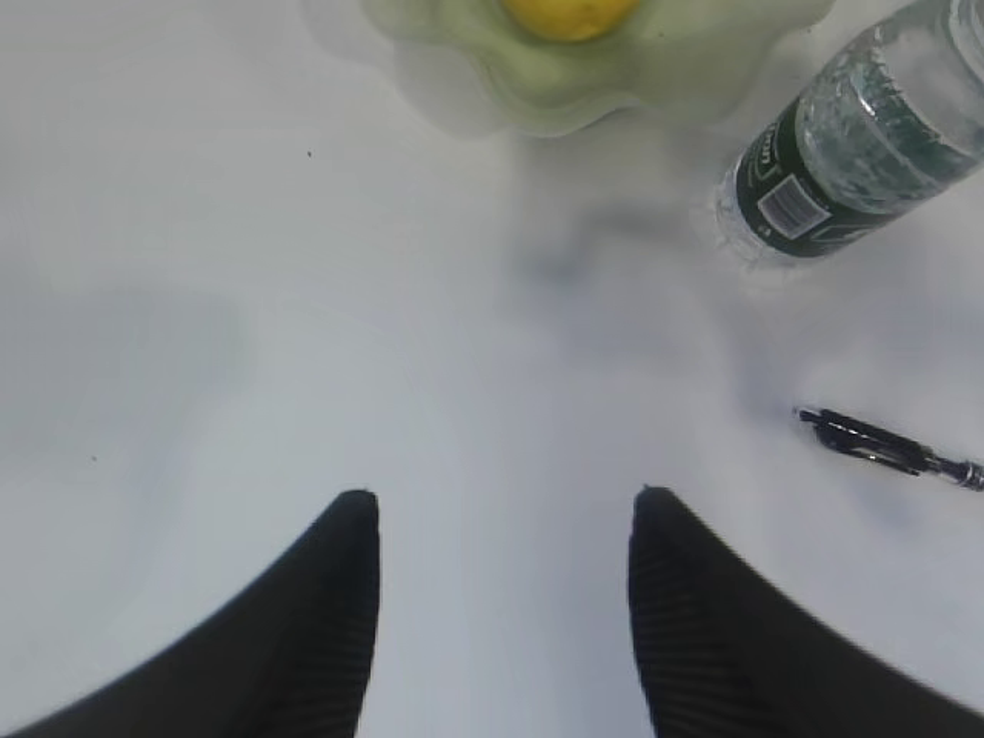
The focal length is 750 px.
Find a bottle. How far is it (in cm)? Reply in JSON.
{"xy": [883, 131], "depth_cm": 24.0}
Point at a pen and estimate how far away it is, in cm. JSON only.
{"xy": [849, 437], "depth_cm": 33.5}
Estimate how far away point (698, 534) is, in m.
0.101
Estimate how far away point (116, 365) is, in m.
0.320
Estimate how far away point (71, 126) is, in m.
0.338
